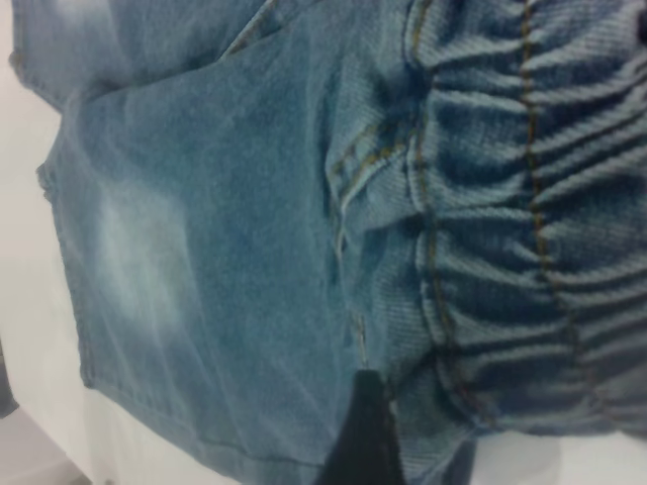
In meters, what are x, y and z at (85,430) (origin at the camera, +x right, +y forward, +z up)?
(-0.203, 0.542, -0.160)

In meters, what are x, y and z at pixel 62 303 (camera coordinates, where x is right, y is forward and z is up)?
(-0.219, 0.530, -0.048)

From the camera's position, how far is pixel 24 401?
0.756 m

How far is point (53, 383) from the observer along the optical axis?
61.2 centimetres

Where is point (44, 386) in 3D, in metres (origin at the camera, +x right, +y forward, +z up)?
(-0.284, 0.647, -0.145)

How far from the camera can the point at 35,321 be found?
0.629 m

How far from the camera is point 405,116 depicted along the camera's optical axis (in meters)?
0.151

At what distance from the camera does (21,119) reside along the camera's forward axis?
0.525 meters

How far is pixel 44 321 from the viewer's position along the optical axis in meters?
0.594

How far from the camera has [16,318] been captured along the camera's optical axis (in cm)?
70.6

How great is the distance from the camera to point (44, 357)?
2.041 ft

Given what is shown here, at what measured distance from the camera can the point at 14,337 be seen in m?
0.739
